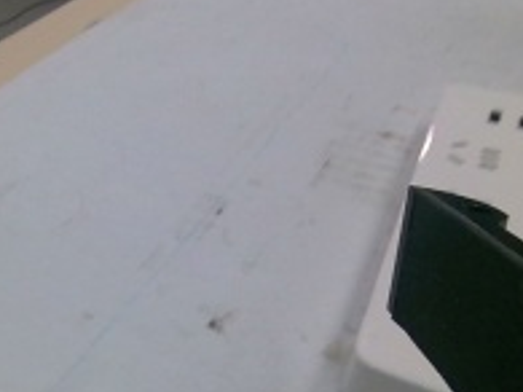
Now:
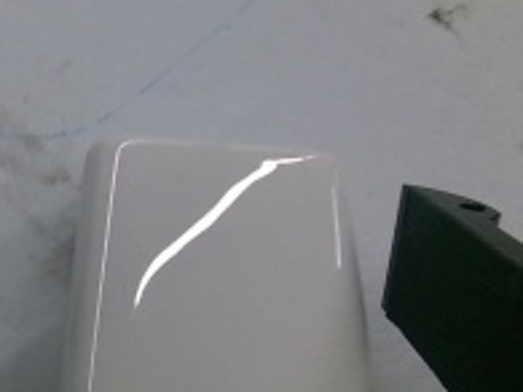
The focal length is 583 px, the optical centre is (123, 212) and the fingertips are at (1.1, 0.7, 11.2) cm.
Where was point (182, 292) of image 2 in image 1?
out of view
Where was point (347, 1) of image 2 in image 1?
[157, 325]
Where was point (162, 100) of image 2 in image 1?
out of view
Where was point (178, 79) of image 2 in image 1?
out of view
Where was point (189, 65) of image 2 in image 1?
[59, 391]
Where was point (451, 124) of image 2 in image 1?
out of view
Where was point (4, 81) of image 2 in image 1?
out of view
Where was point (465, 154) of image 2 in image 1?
out of view
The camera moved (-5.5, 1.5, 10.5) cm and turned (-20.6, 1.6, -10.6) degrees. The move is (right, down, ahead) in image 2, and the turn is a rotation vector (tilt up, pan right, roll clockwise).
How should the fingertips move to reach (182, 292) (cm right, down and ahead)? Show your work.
Match in image 1: out of view, so can't triangulate
Depth ~ 8.4 cm
Right of the camera = (x - centre x) * depth / focal length = (182 - 123) * 8.4 / 583 = 0.9 cm
Down from the camera = (y - centre y) * depth / focal length = (292 - 212) * 8.4 / 583 = 1.2 cm
Offset = (right, down, depth) - fingertips = (0.9, 1.2, 8.4) - (1.1, 0.7, 11.2) = (-0.2, 0.5, -2.8) cm
Is that point where the fingertips would close? maybe
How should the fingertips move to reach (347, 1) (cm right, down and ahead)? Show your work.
Match in image 1: (157, 325)
Lens distortion: small
Corrected for the turn = (157, 325) rotated by (20.6, -1.6, 10.6) degrees = (139, 117)
Disparity in x = 139 - 347 = -208 px
Pixels from centre = 139 - 123 = 16 px
Depth = (focal length * move right - pixels from centre * move ahead) / disparity = (583 * (-5.5) - 16 * 10.5) / (-208) = (-3206.5 - 168) / (-208) = -3374.5 / (-208) = 16.2 cm
Right of the camera = (x - centre x) * depth / focal length = (347 - 123) * 16.2 / 583 = 6.2 cm
Down from the camera = (y - centre y) * depth / focal length = (1 - 212) * 16.2 / 583 = -5.9 cm
Offset = (right, down, depth) - fingertips = (6.2, -5.9, 16.2) - (1.1, 0.7, 11.2) = (5.1, -6.6, 5.0) cm
Is that point where the fingertips would close? no
